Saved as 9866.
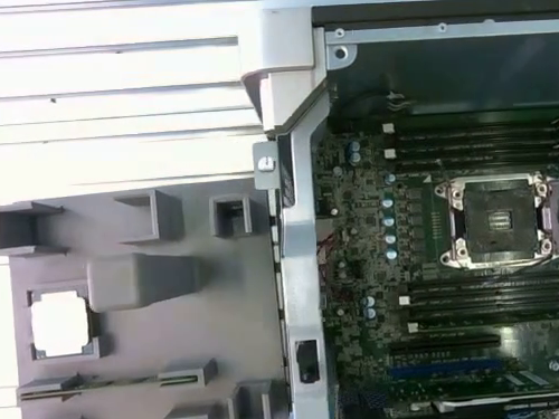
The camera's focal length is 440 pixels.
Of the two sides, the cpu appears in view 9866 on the left.
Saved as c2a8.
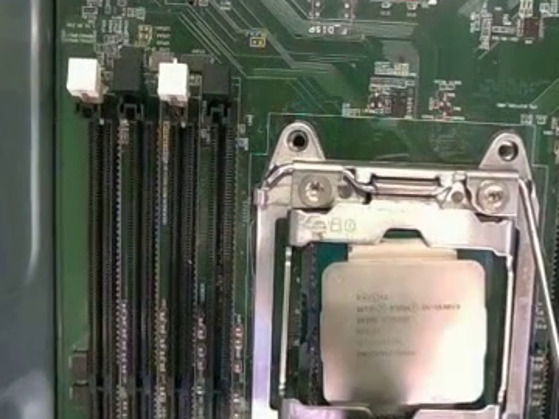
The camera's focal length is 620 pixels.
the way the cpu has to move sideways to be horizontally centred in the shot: left.
